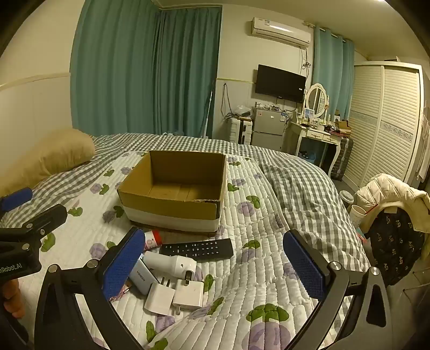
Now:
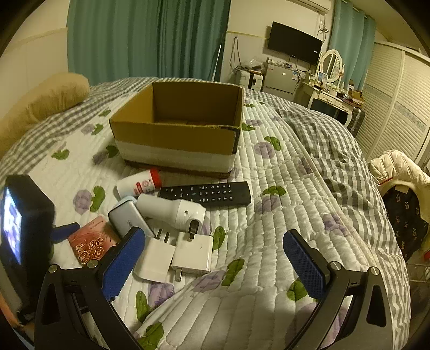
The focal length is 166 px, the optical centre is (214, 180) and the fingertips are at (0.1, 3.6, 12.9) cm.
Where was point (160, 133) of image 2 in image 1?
[159, 204]
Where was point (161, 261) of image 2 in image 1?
[164, 300]
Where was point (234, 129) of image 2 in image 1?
[215, 202]
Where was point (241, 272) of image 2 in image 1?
[220, 305]
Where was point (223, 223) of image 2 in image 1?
[212, 272]
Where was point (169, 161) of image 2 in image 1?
[167, 224]
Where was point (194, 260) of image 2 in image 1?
[189, 299]
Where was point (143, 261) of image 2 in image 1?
[152, 299]
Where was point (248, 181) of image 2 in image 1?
[232, 237]
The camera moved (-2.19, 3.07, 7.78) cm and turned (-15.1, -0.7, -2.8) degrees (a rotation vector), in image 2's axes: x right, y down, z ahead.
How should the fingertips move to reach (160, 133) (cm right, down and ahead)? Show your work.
Match in image 1: (159, 204)
Lens distortion: too large to triangulate
Depth by eye ≈ 23.0 cm
Right of the camera ≈ -8.0 cm
Down from the camera ≈ -7.0 cm
Offset = (right, down, depth) - fingertips = (-8.0, -7.0, 23.0) - (0.1, 3.6, 12.9) = (-8.1, -10.6, 10.1) cm
Between the fingers? no
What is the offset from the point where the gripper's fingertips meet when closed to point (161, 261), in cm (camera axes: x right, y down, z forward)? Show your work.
Match in image 1: (164, 300)
Lens distortion: too large to triangulate
Depth by eye ≈ 17.7 cm
Right of the camera ≈ -6.5 cm
Down from the camera ≈ 9.7 cm
Offset = (right, down, depth) - fingertips = (-6.5, 9.7, 17.7) - (0.1, 3.6, 12.9) = (-6.6, 6.1, 4.8) cm
Between the fingers? no
